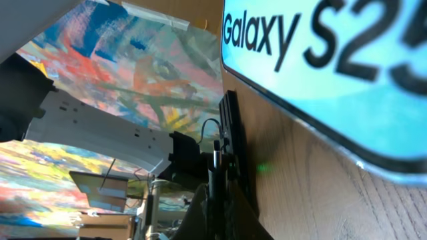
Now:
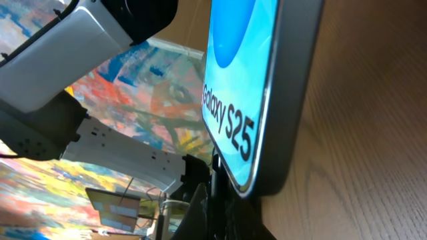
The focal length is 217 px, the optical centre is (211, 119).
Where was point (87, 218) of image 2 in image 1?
[74, 201]
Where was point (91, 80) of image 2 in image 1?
[65, 55]
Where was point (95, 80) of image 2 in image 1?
[69, 55]
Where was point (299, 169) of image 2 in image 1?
[298, 142]
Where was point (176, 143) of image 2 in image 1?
[162, 121]
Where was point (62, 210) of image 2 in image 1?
[47, 194]
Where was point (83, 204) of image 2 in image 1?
[69, 187]
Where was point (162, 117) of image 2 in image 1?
[146, 95]
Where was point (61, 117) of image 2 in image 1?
[17, 90]
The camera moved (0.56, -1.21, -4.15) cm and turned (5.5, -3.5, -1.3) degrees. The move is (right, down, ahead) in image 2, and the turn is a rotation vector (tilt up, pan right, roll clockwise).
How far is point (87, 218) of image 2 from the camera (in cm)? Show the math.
In image 1: (74, 201)
Lens distortion: small
Corrected for the turn = (74, 201) rotated by (-5.5, 3.5, 1.3) degrees = (85, 219)
Disparity in x = 85 - 87 = -2 px, too small to triangulate
Estimated depth ≈ 271.8 cm
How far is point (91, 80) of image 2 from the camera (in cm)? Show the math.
In image 1: (65, 55)
Lens distortion: small
Corrected for the turn = (65, 55) rotated by (-5.5, 3.5, 1.3) degrees = (88, 76)
Disparity in y = 76 - 80 = -4 px, too small to triangulate
Estimated depth ≈ 101.2 cm
